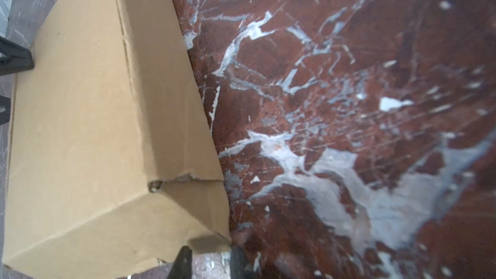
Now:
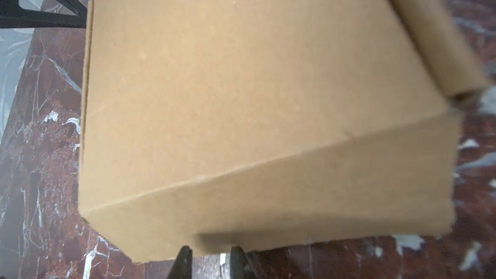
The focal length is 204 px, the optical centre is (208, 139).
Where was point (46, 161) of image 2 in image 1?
hidden
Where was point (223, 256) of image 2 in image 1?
[128, 278]
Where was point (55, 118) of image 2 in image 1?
hidden
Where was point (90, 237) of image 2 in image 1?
hidden
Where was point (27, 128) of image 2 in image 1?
out of view
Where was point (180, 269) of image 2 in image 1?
on the gripper
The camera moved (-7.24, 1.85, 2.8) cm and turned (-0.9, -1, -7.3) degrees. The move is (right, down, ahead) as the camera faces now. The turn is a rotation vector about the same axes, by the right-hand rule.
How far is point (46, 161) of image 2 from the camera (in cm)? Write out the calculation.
In image 1: hidden, so can't triangulate
Depth ≈ 27.3 cm
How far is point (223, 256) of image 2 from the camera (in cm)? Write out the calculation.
In image 1: (128, 278)
Lens distortion: small, but non-square pixels can throw off triangulation
Depth ≈ 11.6 cm
